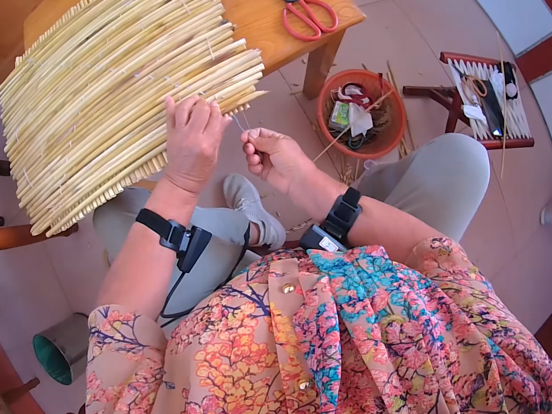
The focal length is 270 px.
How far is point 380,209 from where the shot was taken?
33.9 centimetres

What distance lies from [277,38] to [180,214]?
302 millimetres

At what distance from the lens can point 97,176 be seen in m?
0.368

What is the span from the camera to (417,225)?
12.43 inches

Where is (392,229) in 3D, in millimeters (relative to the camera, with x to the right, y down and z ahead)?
(146, 29, 322)

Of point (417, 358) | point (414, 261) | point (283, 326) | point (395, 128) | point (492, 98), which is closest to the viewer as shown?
point (417, 358)

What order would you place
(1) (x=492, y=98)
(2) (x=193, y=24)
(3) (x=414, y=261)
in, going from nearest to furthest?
(3) (x=414, y=261) < (2) (x=193, y=24) < (1) (x=492, y=98)

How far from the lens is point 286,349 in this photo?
0.200 m

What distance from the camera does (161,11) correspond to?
348 millimetres

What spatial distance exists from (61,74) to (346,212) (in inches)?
21.75

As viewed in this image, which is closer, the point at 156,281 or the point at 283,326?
the point at 283,326

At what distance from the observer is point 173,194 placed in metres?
0.342

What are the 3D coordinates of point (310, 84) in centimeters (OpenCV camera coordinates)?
(10.1, -34.4, 71.2)

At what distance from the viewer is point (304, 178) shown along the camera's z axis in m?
0.373

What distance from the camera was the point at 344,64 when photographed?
2.732 ft

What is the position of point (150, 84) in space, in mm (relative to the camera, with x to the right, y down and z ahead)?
(-190, -184, 354)

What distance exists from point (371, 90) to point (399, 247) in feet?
2.039

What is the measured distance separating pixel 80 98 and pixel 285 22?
37.2 centimetres

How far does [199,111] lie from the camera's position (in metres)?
0.315

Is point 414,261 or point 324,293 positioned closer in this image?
point 324,293

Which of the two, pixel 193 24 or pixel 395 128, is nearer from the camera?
pixel 193 24

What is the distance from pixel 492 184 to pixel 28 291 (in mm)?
2048

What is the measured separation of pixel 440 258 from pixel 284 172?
9.41 inches
